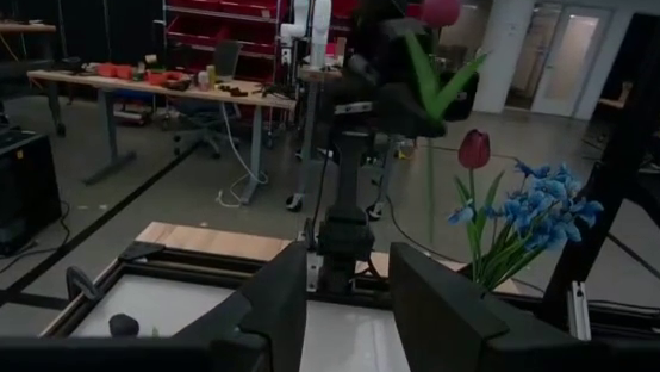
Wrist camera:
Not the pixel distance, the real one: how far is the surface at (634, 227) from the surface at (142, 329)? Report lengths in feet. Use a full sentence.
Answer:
distance from the surface at (634, 227) to the surface at (142, 329) is roughly 13.2 ft
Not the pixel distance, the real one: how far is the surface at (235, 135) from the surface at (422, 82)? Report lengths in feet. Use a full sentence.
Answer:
distance from the surface at (235, 135) to the surface at (422, 82) is roughly 11.2 ft
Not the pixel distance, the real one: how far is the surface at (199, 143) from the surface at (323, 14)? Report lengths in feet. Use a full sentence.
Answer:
distance from the surface at (199, 143) to the surface at (323, 14) is roughly 7.0 ft
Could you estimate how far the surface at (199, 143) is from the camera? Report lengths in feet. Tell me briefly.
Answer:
The depth of the surface at (199, 143) is 13.2 ft.
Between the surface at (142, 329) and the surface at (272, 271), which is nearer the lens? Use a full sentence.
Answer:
Of the two, the surface at (272, 271) and the surface at (142, 329), the one nearest the camera is the surface at (272, 271).
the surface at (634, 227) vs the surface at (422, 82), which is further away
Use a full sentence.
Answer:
Looking at the surface at (634, 227) and the surface at (422, 82), the one further back is the surface at (634, 227).
